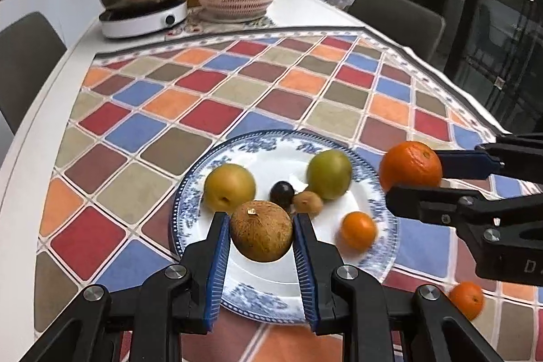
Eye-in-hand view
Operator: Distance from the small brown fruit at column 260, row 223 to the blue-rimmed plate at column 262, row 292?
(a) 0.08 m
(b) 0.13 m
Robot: b
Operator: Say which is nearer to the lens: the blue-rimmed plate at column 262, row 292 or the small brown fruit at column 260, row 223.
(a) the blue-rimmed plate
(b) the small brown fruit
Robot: b
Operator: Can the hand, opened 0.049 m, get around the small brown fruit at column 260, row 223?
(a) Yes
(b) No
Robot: a
